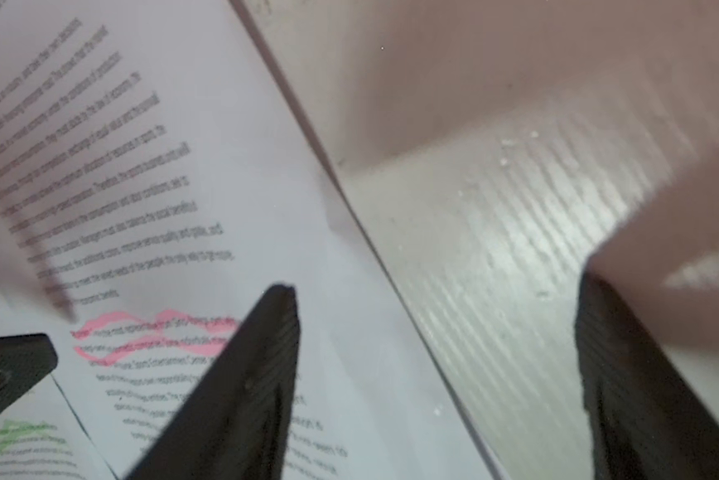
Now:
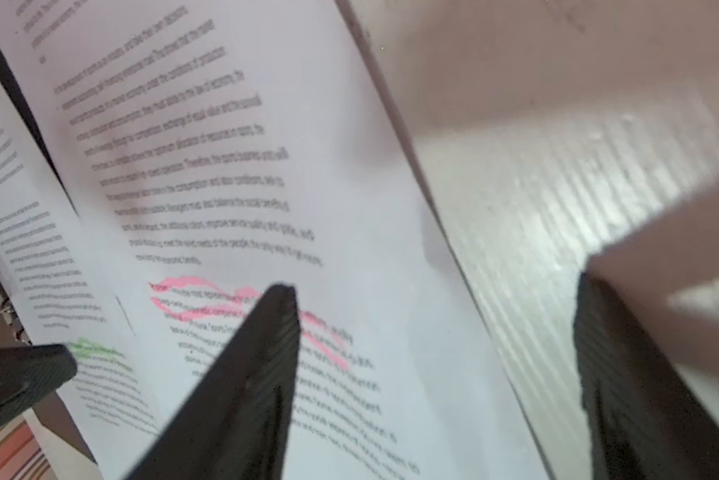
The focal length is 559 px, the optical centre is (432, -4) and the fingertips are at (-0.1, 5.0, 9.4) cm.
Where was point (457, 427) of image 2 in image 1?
[381, 404]
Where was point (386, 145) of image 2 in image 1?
[281, 117]
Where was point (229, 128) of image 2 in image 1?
[133, 137]
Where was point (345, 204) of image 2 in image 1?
[251, 189]
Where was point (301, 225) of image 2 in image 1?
[211, 222]
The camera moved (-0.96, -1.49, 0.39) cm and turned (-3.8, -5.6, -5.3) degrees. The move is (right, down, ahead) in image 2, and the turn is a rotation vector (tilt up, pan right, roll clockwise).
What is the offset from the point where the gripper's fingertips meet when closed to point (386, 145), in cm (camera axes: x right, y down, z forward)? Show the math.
In image 1: (281, 117)
Lens distortion: small
With the camera's turn undone = (281, 117) rotated by (3.8, 5.6, 5.3) degrees = (331, 65)
Disparity in y = 65 − 145 = -80 px
Pixels from centre = 65 − (-4) = 69 px
Depth = (focal length × move down − pixels from centre × move ahead) ÷ disparity = (559 × (-1.49) − 69 × 0.39) ÷ (-80) = (-832.91 − 26.91) ÷ (-80) = -859.82 ÷ (-80) = 10.7 cm
Right of the camera ≈ -0.9 cm
Down from the camera ≈ 2.7 cm
Offset = (right, down, depth) − fingertips = (-0.9, 2.7, 10.7) − (-0.1, 5.0, 9.4) = (-0.8, -2.3, 1.3) cm
Between the fingers? no
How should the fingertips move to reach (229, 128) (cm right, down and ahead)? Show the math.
In image 1: (133, 137)
Lens distortion: small
With the camera's turn undone = (133, 137) rotated by (3.8, 5.6, 5.3) degrees = (194, 69)
Disparity in y = 69 − 128 = -59 px
Pixels from centre = 69 − (-4) = 73 px
Depth = (focal length × move down − pixels from centre × move ahead) ÷ disparity = (559 × (-1.49) − 73 × 0.39) ÷ (-59) = (-832.91 − 28.47) ÷ (-59) = -861.38 ÷ (-59) = 14.6 cm
Right of the camera ≈ -5.3 cm
Down from the camera ≈ 3.2 cm
Offset = (right, down, depth) − fingertips = (-5.3, 3.2, 14.6) − (-0.1, 5.0, 9.4) = (-5.2, -1.8, 5.2) cm
Between the fingers? no
